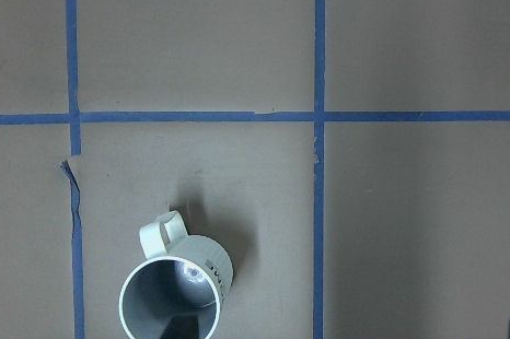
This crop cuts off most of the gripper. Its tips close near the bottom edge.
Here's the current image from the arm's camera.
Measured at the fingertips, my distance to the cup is fifteen inches.
